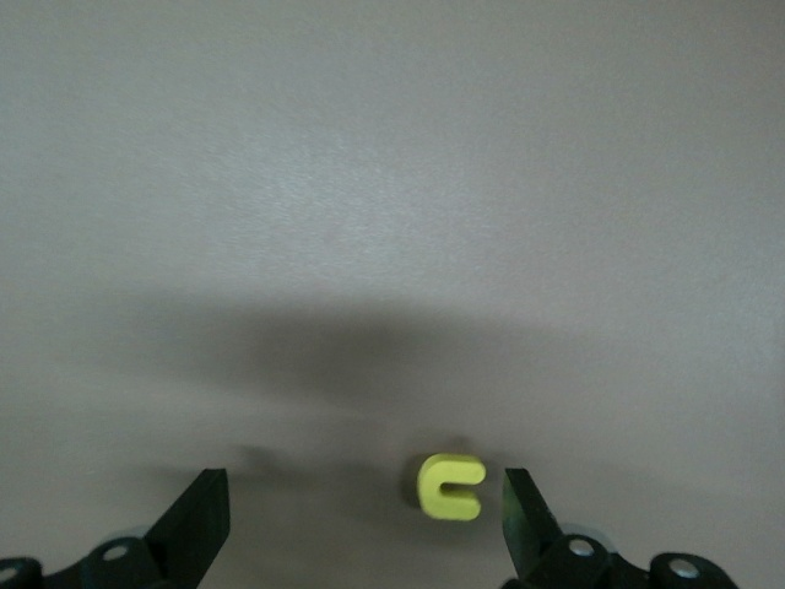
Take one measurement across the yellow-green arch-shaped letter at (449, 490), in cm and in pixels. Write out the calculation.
True size ≈ 2.5 cm
Endpoints: (448, 521), (452, 454)
Size in the image = √((452 - 448)² + (521 - 454)²) = 67 px
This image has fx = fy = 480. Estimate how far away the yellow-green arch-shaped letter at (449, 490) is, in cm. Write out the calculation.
Depth = focal length · true size / size in the image = 480 · 2.5 / 67 = 17.9 cm
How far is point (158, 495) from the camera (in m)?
0.18
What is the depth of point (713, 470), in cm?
19.9
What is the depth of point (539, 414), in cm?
19.0
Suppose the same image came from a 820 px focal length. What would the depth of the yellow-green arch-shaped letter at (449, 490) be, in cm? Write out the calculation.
Depth = focal length · true size / size in the image = 820 · 2.5 / 67 = 30.6 cm
